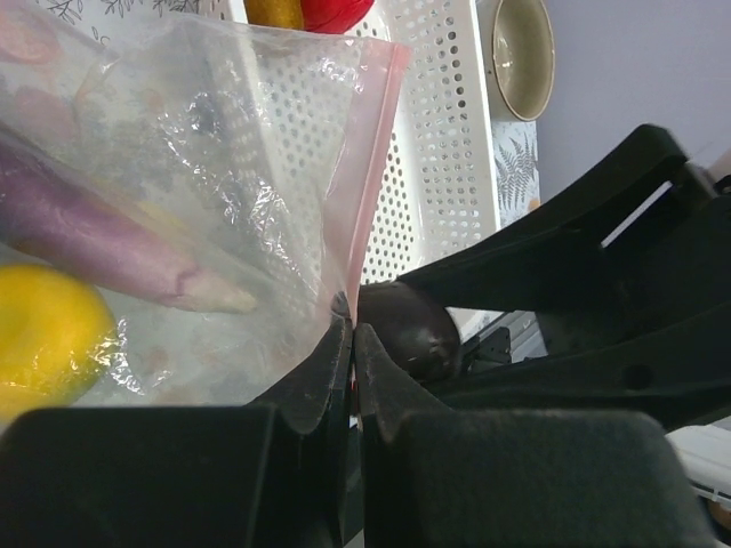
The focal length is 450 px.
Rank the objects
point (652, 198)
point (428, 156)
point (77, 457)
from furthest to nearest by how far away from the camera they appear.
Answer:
point (428, 156), point (652, 198), point (77, 457)

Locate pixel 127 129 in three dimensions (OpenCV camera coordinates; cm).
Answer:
(-14.6, -9.5, 28.2)

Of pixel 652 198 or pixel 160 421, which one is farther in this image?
pixel 652 198

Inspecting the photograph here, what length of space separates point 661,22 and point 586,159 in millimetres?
188

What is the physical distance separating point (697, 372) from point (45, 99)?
329 mm

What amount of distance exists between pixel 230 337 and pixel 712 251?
295 mm

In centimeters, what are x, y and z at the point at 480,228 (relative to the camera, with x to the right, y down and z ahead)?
(12.3, -4.9, 44.5)

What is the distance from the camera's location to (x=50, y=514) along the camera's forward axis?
0.029 meters

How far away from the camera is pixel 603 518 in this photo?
29mm

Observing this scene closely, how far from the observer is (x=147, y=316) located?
0.991ft

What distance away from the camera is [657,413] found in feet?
0.495

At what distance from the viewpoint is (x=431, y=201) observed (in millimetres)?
471

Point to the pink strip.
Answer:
(371, 171)

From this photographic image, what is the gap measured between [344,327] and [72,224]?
143 millimetres

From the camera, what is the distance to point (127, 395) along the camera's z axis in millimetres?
298

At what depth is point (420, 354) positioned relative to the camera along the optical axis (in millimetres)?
162

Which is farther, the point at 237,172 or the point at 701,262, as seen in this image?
the point at 237,172

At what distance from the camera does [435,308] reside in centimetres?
17.7
